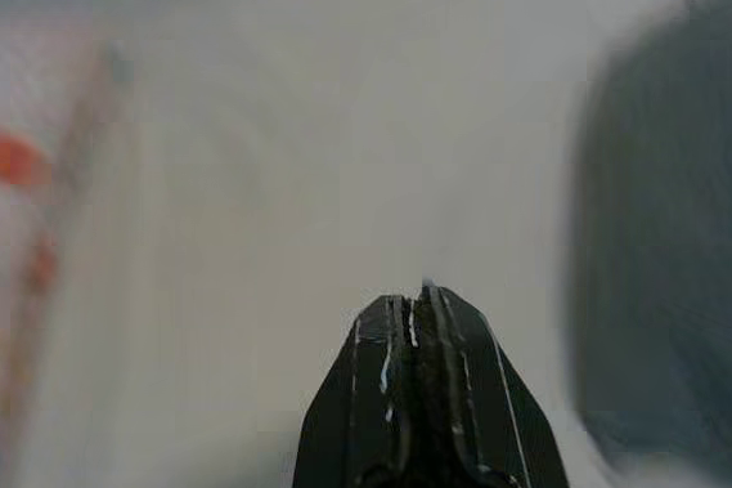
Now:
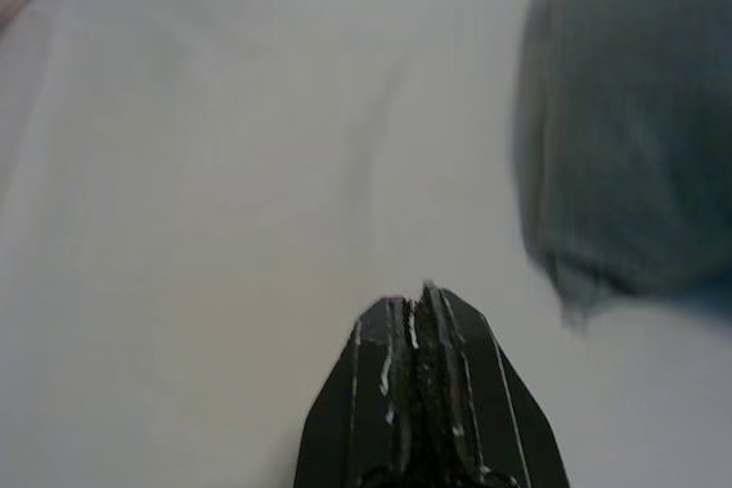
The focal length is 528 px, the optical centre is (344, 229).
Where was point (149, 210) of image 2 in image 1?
[248, 336]
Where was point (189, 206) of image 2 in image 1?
[282, 335]
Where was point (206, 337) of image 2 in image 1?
hidden
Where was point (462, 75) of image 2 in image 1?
[511, 207]
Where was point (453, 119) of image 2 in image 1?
[504, 257]
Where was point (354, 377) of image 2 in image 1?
on the gripper
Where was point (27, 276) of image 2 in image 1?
[154, 395]
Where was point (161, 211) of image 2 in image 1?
[258, 338]
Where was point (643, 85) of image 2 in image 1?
[670, 306]
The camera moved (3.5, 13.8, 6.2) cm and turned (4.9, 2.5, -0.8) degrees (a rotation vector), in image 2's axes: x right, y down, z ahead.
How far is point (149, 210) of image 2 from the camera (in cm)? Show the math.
In image 1: (248, 336)
Lens distortion: small
Corrected for the turn = (248, 336) rotated by (-4.9, -2.5, 0.8) degrees = (220, 384)
Parallax in y = 384 − 210 = 174 px
Pixels from centre = 384 − 229 = 155 px
Depth = (focal length × move down − pixels from centre × move ahead) ÷ parallax = (528 × 13.8 − 155 × 6.2) ÷ 174 = (7286.4 − 961) ÷ 174 = 6325.4 ÷ 174 = 36.4 cm
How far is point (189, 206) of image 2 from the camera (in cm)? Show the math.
In image 1: (282, 335)
Lens distortion: small
Corrected for the turn = (282, 335) rotated by (-4.9, -2.5, 0.8) degrees = (255, 383)
Parallax in y = 383 − 206 = 177 px
Pixels from centre = 383 − 229 = 154 px
Depth = (focal length × move down − pixels from centre × move ahead) ÷ parallax = (528 × 13.8 − 154 × 6.2) ÷ 177 = (7286.4 − 954.8) ÷ 177 = 6331.6 ÷ 177 = 35.8 cm
